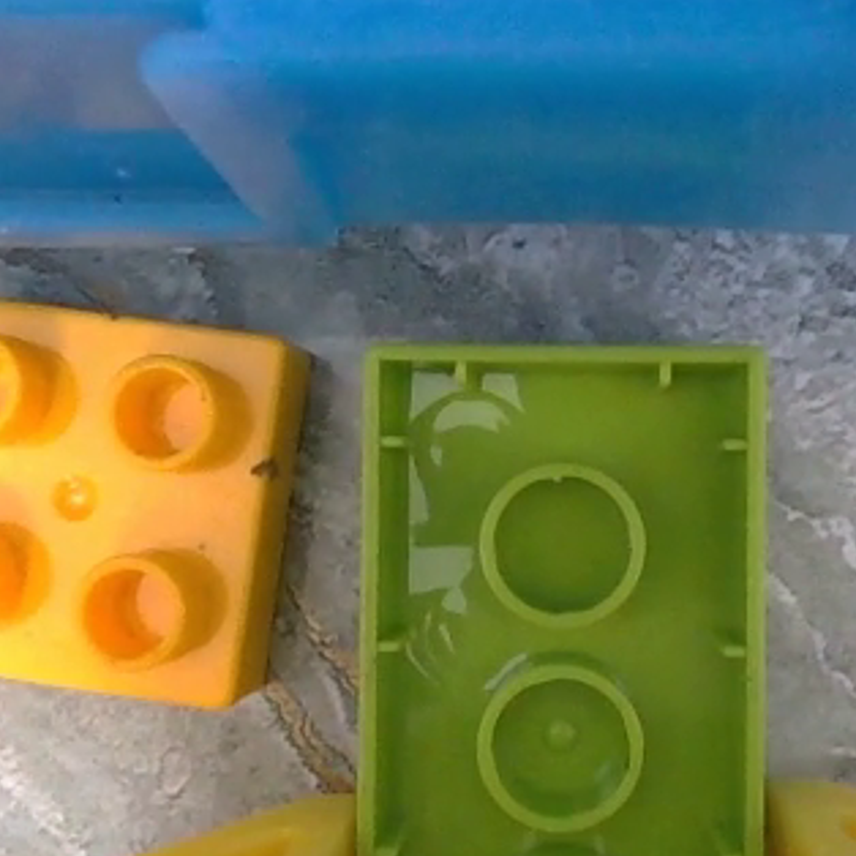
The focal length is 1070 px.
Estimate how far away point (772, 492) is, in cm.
9.6
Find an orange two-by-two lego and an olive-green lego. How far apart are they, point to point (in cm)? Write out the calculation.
Orange two-by-two lego: pixel (83, 535), depth ~ 8.9 cm
Olive-green lego: pixel (557, 710), depth ~ 8.7 cm
Offset in the image plane ~ 4.2 cm
Depth offset = 8.9 - 8.7 = 0.2 cm
Total distance = sqrt(offset in the image plane**2 + depth offset**2) = sqrt(4.2**2 + 0.2**2) = 4.2 cm
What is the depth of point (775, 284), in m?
0.10
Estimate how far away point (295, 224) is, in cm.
7.8
